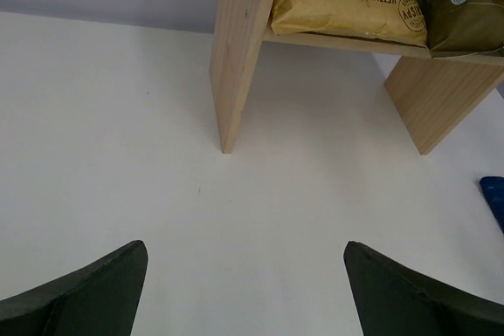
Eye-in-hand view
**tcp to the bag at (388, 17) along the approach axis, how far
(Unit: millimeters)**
The bag at (388, 17): 334 millimeters.

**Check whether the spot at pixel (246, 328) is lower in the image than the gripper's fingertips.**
Yes.

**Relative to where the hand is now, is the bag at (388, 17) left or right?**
I'm going with right.

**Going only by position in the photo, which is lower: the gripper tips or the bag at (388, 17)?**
The gripper tips are lower in the photo.

